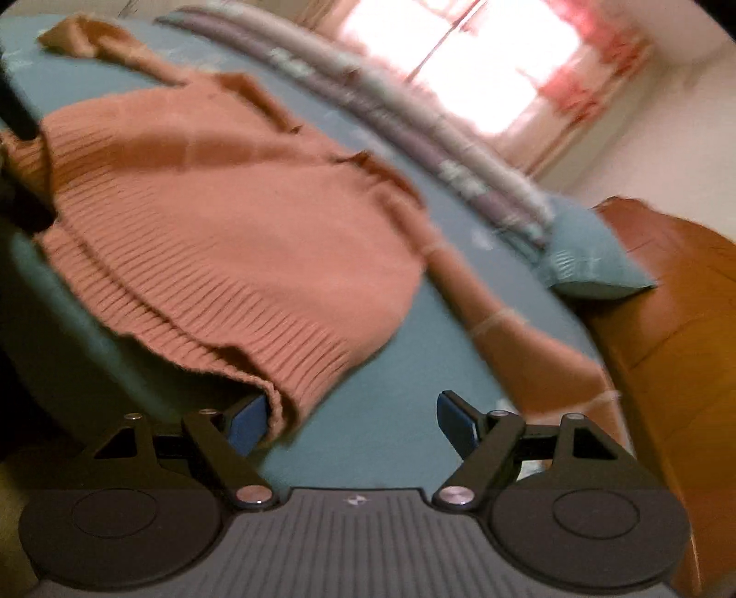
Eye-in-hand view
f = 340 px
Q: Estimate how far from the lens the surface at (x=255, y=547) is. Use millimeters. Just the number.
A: 43
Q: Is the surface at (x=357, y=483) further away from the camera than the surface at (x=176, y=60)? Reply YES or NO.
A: NO
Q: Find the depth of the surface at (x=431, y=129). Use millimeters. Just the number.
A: 962
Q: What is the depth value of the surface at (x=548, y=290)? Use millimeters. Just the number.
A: 933
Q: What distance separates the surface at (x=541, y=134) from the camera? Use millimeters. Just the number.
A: 1969
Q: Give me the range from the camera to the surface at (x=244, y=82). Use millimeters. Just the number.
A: 458
